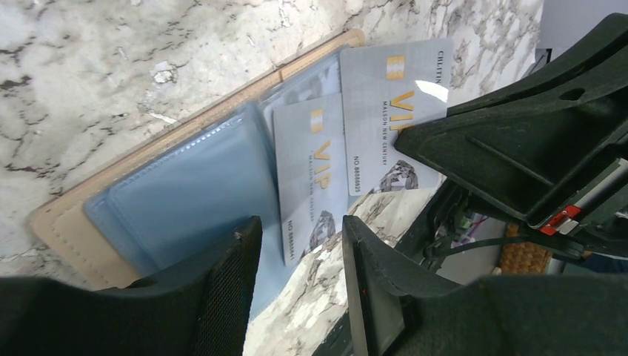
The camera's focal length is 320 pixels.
> How far is the fingertip position from the grey credit card at (395,76)?
0.086 m
